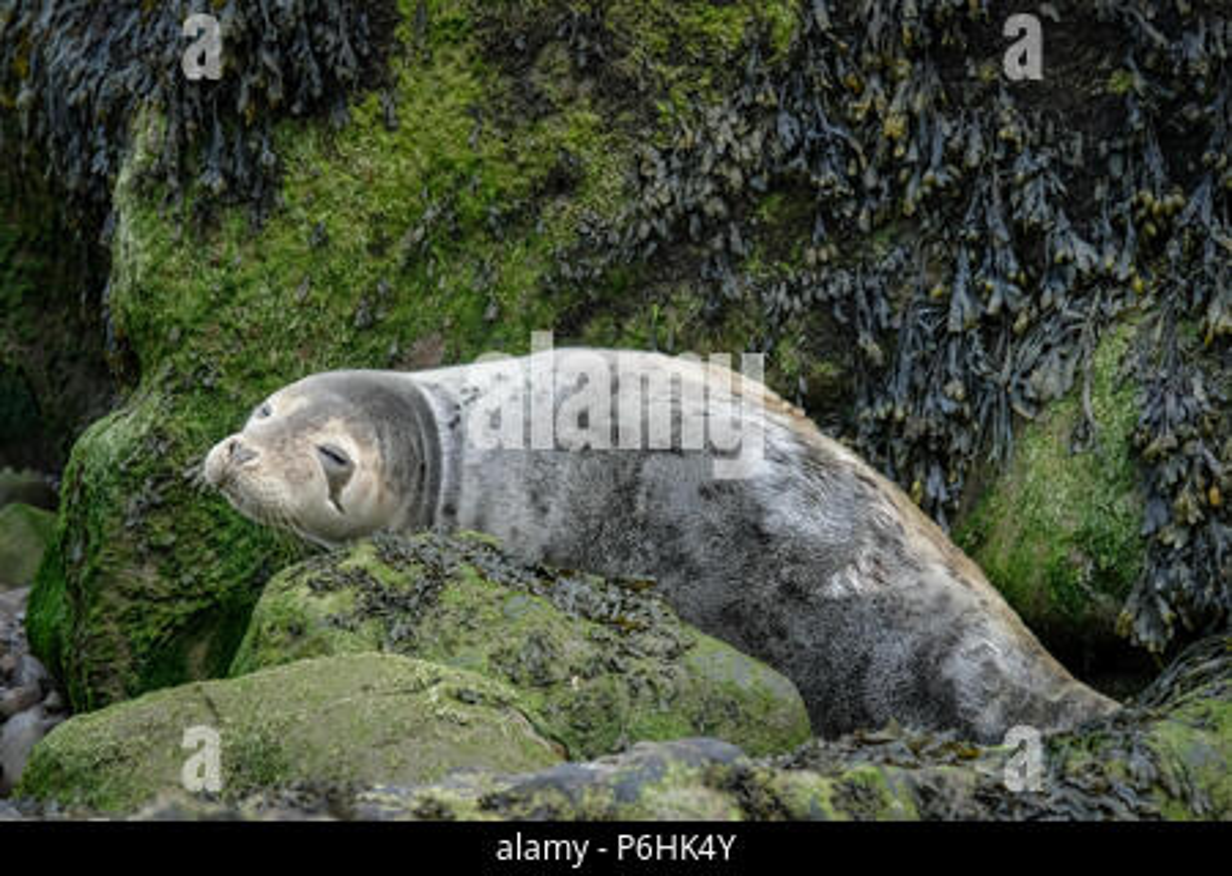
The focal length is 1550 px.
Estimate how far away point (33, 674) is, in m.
6.51
